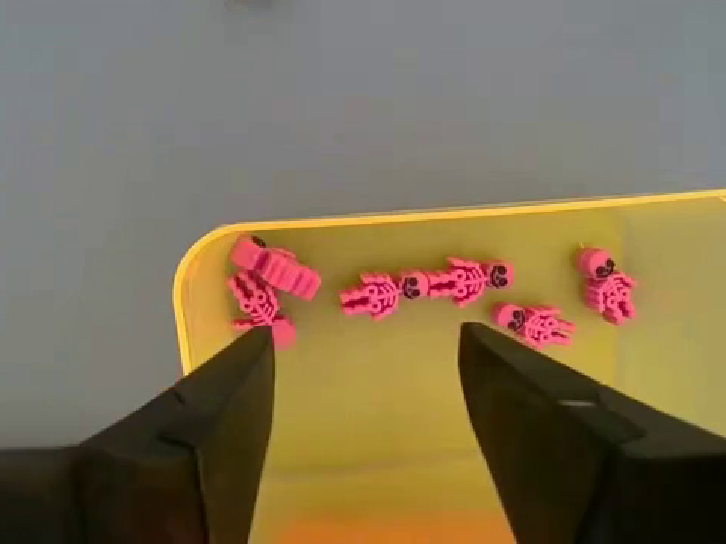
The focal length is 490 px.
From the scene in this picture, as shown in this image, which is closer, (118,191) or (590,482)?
(590,482)

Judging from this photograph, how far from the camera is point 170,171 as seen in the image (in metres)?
0.177

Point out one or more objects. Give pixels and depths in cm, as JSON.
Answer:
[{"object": "translucent pale-yellow plastic tray", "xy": [684, 316], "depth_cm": 19.8}]

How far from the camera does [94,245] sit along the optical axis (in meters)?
0.177

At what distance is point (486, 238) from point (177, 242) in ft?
0.399

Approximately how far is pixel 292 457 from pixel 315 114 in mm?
141

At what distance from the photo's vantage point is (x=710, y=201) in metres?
0.165

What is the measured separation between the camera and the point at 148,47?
0.550 ft

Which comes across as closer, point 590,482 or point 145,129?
point 590,482

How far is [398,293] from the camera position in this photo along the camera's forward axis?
0.194m

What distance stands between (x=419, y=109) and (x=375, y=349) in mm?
97

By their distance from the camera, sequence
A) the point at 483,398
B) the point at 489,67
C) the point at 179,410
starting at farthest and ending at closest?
the point at 489,67
the point at 483,398
the point at 179,410

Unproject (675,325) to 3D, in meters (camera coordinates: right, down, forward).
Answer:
(0.121, 0.021, 0.202)

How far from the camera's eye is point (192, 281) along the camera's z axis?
0.434 ft

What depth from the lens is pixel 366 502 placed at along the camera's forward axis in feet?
0.668

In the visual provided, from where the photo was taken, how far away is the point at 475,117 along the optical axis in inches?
7.70

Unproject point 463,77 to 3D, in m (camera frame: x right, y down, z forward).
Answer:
(0.038, -0.074, 0.192)

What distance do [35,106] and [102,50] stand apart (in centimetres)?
3.1
